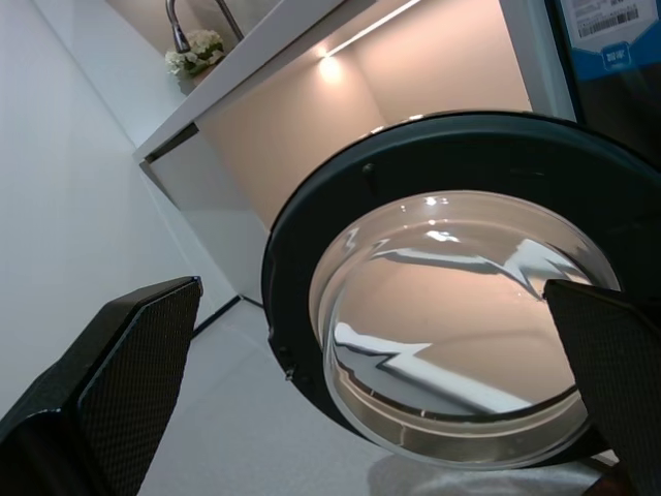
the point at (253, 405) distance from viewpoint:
43 in.
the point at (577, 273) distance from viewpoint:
12 in.
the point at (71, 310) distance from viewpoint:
56 in.
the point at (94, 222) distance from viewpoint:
56 in.
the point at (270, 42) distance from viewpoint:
20 in.
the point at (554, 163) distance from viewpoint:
12 in.
